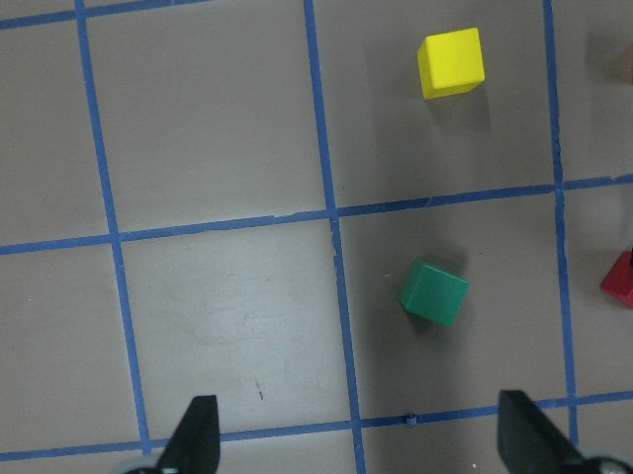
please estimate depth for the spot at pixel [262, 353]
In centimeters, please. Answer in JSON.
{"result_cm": 52}

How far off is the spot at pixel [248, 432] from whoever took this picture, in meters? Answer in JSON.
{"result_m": 0.53}

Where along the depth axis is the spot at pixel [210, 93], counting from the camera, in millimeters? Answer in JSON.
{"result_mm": 492}

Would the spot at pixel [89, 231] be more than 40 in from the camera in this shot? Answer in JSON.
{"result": false}

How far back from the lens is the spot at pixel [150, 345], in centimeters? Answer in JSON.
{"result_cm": 52}

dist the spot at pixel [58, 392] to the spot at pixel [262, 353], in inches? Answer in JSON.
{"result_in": 9}

